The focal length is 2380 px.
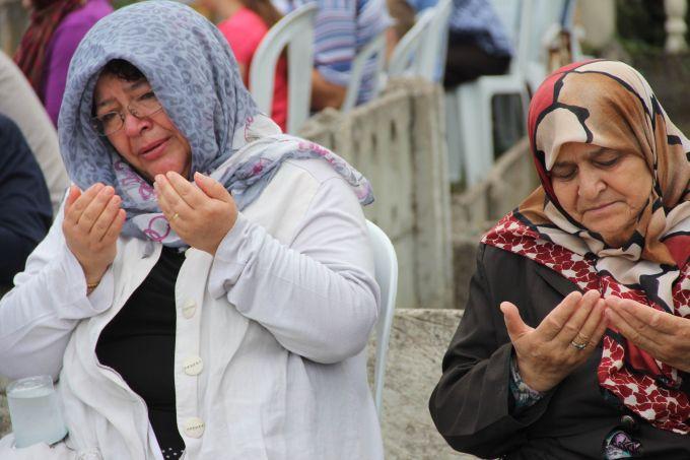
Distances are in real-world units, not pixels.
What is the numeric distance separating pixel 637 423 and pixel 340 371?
880 millimetres

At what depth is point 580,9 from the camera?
24406mm

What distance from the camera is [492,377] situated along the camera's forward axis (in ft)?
16.7

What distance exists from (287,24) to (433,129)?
1.64 m

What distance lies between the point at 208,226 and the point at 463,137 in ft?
40.5

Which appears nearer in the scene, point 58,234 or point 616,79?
point 616,79

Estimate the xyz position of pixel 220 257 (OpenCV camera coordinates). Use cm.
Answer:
(-28, 6, 526)

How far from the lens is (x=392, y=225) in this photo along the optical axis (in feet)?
39.1

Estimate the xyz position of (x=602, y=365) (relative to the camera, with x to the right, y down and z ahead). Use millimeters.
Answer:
(541, 284, 5000)

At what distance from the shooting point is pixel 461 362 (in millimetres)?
5414

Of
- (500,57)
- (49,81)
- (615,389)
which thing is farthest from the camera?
(500,57)

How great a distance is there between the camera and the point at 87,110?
19.8 ft

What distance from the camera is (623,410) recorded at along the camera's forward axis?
5.04 m

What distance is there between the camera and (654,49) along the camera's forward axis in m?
23.4

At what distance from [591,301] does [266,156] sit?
1325 millimetres

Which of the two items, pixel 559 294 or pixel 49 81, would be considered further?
pixel 49 81

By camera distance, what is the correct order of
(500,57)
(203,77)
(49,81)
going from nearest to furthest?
(203,77) → (49,81) → (500,57)

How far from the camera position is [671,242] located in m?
5.12

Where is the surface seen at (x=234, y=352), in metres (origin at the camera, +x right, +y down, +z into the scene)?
(-0.25, 0.28, 5.44)

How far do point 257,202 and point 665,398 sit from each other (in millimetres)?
1221

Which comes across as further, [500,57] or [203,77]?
[500,57]

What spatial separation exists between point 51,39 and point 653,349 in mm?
6415

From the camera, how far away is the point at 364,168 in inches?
440
